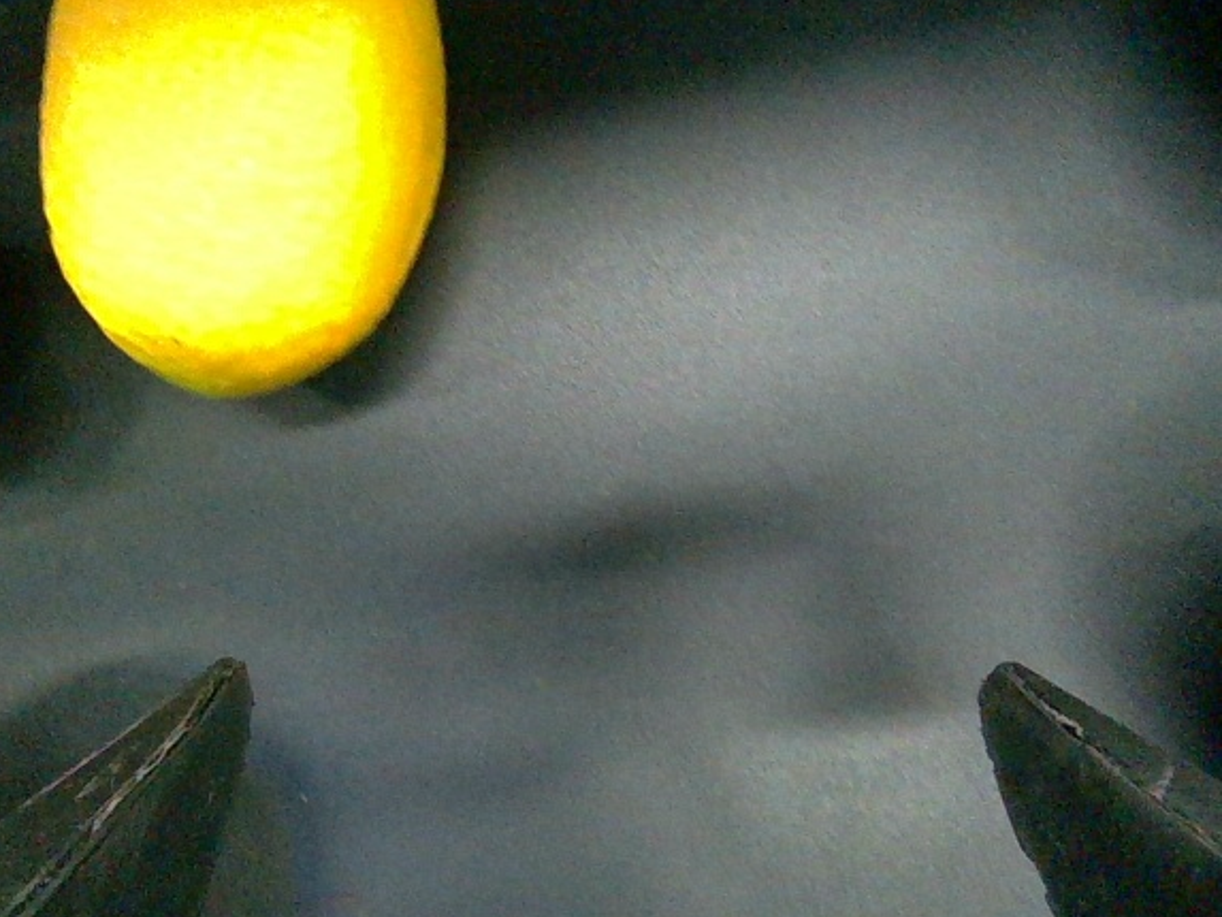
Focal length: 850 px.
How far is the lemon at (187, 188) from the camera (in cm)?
13.1
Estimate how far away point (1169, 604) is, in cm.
15.2
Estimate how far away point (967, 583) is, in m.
0.155
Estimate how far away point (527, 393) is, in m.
0.164
